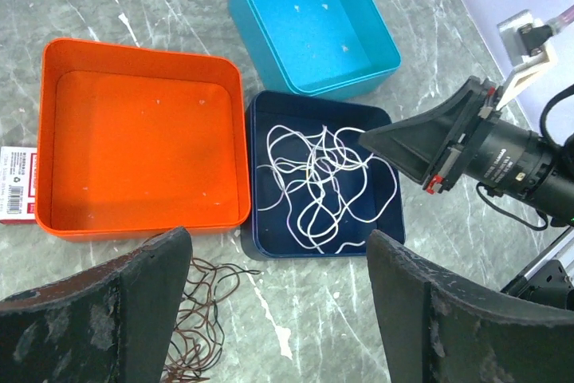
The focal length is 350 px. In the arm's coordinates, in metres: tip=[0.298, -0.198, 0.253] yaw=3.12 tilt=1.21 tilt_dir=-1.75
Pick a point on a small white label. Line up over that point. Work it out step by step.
Small white label: pixel (17, 183)
Where the gripper would land: (202, 270)
Gap right in the picture ≈ -0.175 m
Gap up in the picture ≈ 0.071 m
Picture right, in the arm's axes = (cos(yaw), sin(yaw)) = (cos(3.12), sin(3.12)) = (-1.000, 0.022)
Picture up, in the arm's axes = (-sin(yaw), cos(yaw)) = (-0.022, -1.000)
Move = gap right × picture right + gap up × picture up = -0.175 × (-1.000, 0.022) + 0.071 × (-0.022, -1.000) = (0.173, -0.075) m
Target = tip + move = (0.298, -0.198) + (0.173, -0.075) = (0.471, -0.273) m
Distance to move = √(0.173² + (-0.075)²) = 0.189 m
Lined up to begin with (within 0.02 m)? 0.189 ≥ 0.02, so no
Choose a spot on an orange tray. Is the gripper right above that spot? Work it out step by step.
Orange tray: pixel (143, 159)
Where the gripper would land: (202, 270)
Gap right in the picture ≈ -0.072 m
Gap up in the picture ≈ 0.114 m
Picture right, in the arm's axes = (cos(yaw), sin(yaw)) = (cos(3.12), sin(3.12)) = (-1.000, 0.022)
Picture up, in the arm's axes = (-sin(yaw), cos(yaw)) = (-0.022, -1.000)
Move = gap right × picture right + gap up × picture up = -0.072 × (-1.000, 0.022) + 0.114 × (-0.022, -1.000) = (0.069, -0.116) m
Target = tip + move = (0.298, -0.198) + (0.069, -0.116) = (0.367, -0.314) m
Distance to move = √(0.069² + (-0.116)²) = 0.135 m
Lined up (within 0.02 m)? 0.135 ≥ 0.02, so no
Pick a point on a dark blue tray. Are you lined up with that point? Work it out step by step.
Dark blue tray: pixel (300, 112)
Where the gripper would land: (202, 270)
Gap right in the picture ≈ 0.102 m
Gap up in the picture ≈ 0.197 m
Picture right, in the arm's axes = (cos(yaw), sin(yaw)) = (cos(3.12), sin(3.12)) = (-1.000, 0.022)
Picture up, in the arm's axes = (-sin(yaw), cos(yaw)) = (-0.022, -1.000)
Move = gap right × picture right + gap up × picture up = 0.102 × (-1.000, 0.022) + 0.197 × (-0.022, -1.000) = (-0.106, -0.195) m
Target = tip + move = (0.298, -0.198) + (-0.106, -0.195) = (0.192, -0.393) m
Distance to move = √((-0.106)² + (-0.195)²) = 0.222 m
Lined up (within 0.02 m)? 0.222 ≥ 0.02, so no
